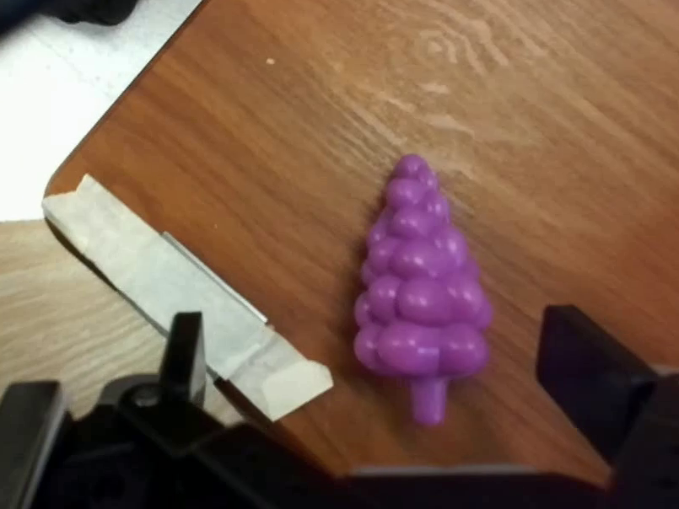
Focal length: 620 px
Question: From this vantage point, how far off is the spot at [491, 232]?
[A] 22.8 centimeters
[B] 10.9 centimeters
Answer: [A]

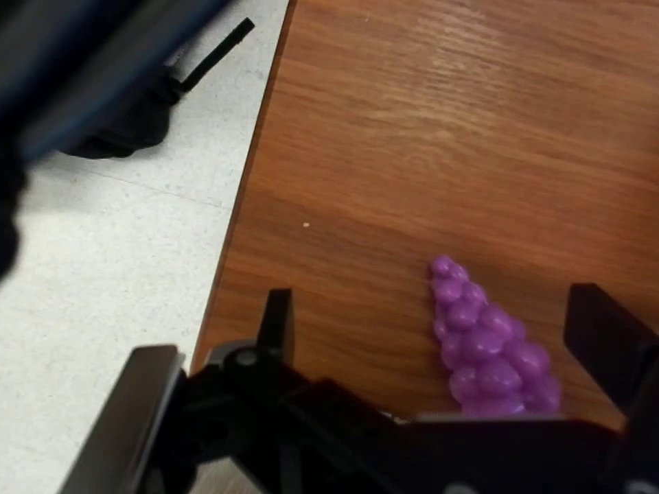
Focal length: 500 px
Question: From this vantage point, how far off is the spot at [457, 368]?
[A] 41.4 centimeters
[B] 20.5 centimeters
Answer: [B]

